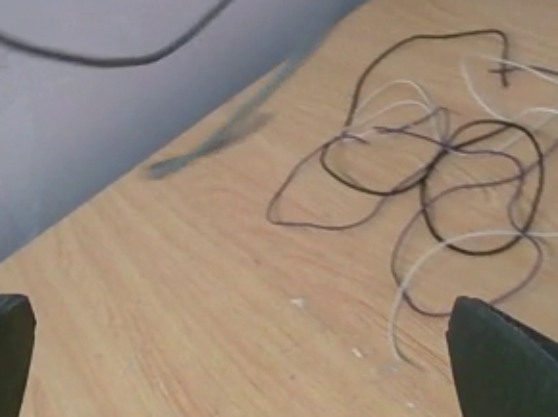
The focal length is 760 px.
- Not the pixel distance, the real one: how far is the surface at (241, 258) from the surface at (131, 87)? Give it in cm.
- around 28.2 centimeters
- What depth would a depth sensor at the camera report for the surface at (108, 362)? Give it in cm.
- around 54.4 centimeters
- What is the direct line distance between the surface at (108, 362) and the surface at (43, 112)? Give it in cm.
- around 29.9 centimeters
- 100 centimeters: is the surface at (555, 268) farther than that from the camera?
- no
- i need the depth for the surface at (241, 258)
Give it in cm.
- around 57.4 centimeters
